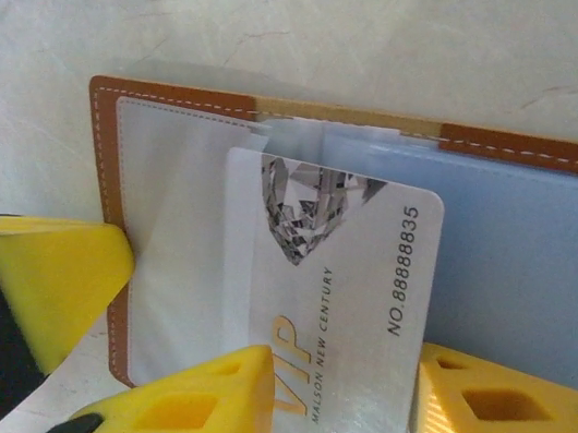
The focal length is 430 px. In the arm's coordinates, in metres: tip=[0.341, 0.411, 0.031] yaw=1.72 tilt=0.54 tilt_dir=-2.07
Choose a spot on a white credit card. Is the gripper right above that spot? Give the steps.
White credit card: pixel (332, 251)
Going straight down, the gripper lands at: (340, 365)
Gap right in the image ≈ -0.001 m
Gap up in the image ≈ 0.026 m
Image right, in the arm's axes = (cos(yaw), sin(yaw)) = (cos(1.72), sin(1.72)) = (-0.149, 0.989)
Image up, in the arm's axes = (-sin(yaw), cos(yaw)) = (-0.989, -0.149)
Move = gap right * image right + gap up * image up = -0.001 * (-0.149, 0.989) + 0.026 * (-0.989, -0.149) = (-0.026, -0.005) m
New position = tip + move = (0.341, 0.411) + (-0.026, -0.005) = (0.315, 0.406) m
Length of the move = sqrt((-0.026)^2 + (-0.005)^2) = 0.026 m
Lined up (within 0.02 m)? 0.026 >= 0.02, so no
